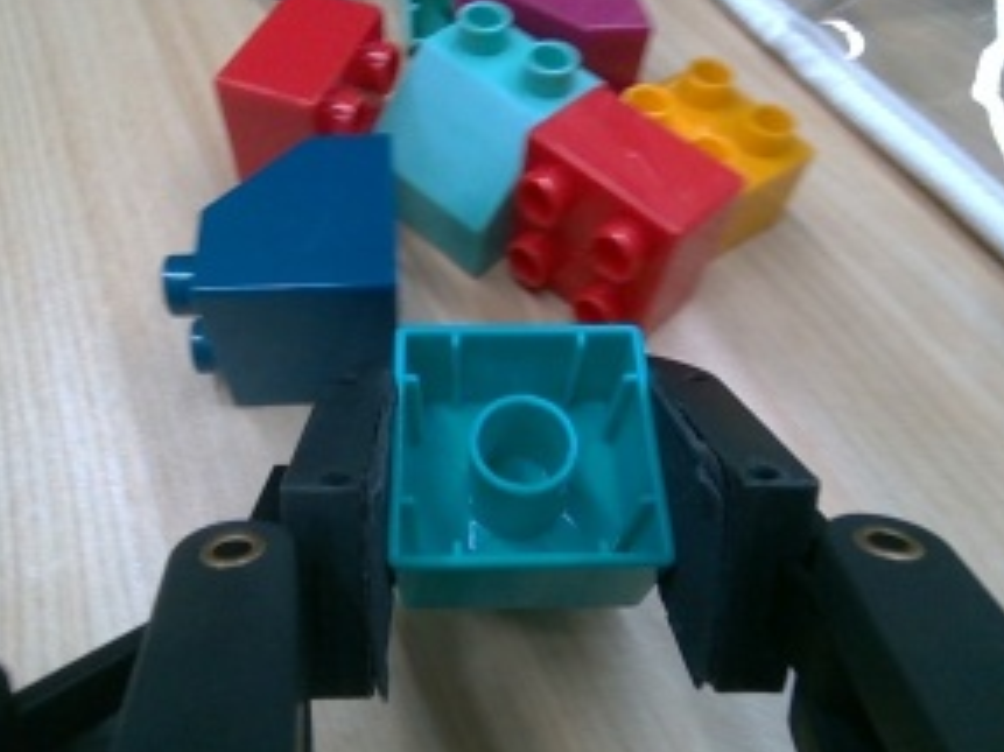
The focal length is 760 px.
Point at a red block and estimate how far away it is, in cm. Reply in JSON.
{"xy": [309, 75], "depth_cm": 13.1}
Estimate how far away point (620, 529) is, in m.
0.082
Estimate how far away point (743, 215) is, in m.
0.144
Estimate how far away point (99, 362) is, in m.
0.134
